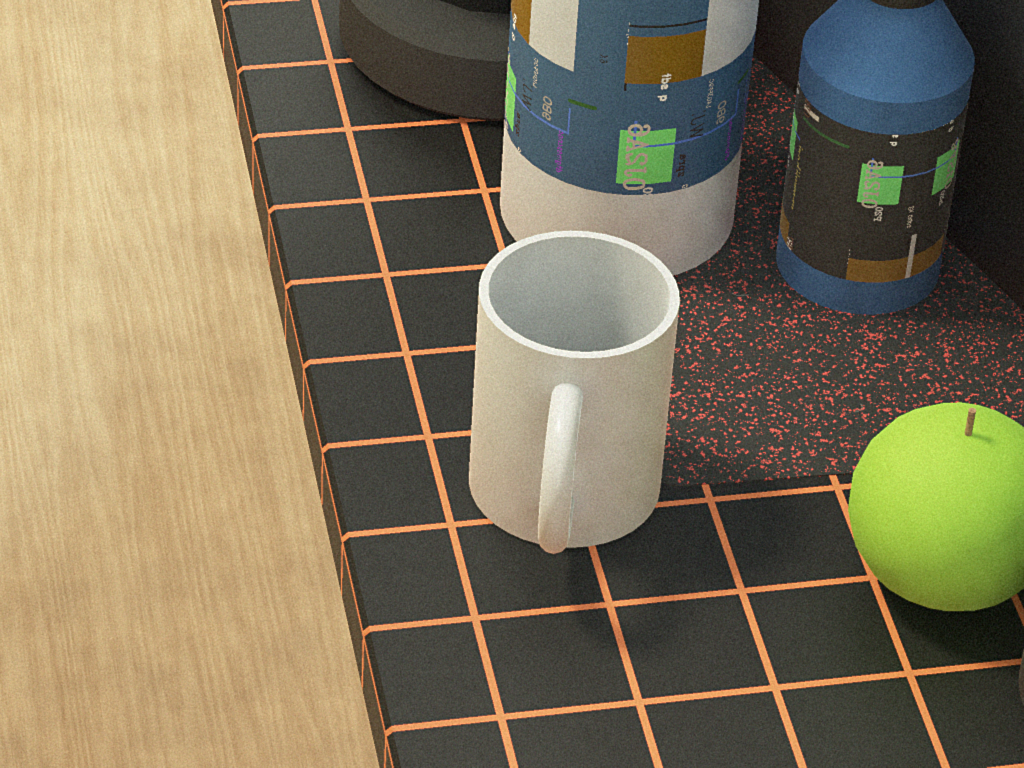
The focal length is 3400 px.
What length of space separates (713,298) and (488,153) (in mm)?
117

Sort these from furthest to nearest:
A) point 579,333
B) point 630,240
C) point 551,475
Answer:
point 630,240, point 579,333, point 551,475

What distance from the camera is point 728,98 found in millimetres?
1211

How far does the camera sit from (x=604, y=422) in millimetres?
1102

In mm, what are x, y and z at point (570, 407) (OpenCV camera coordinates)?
(19, 7, 1079)

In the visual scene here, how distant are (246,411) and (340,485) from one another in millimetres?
1343

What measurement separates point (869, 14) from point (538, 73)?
0.119 m

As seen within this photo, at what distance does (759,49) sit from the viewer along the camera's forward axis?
1353mm

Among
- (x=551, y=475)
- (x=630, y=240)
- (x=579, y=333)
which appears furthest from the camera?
(x=630, y=240)

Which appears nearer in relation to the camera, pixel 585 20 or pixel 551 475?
pixel 551 475

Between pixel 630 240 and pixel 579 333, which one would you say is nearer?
pixel 579 333

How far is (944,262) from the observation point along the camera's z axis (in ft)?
4.143

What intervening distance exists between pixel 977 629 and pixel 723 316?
6.83 inches

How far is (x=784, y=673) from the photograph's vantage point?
1.098 meters

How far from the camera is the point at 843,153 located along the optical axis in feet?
3.919

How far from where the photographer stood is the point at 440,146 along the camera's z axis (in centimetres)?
130.3

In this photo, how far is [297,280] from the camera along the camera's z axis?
123.7 cm

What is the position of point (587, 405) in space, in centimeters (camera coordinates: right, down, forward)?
(2.4, 0.7, 109.6)

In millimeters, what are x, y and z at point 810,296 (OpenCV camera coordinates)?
(109, -32, 1241)

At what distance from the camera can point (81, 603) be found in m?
2.332

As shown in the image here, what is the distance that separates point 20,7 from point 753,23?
174.4 centimetres

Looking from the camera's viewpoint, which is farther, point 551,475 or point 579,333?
point 579,333

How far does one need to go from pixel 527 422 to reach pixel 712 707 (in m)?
0.110
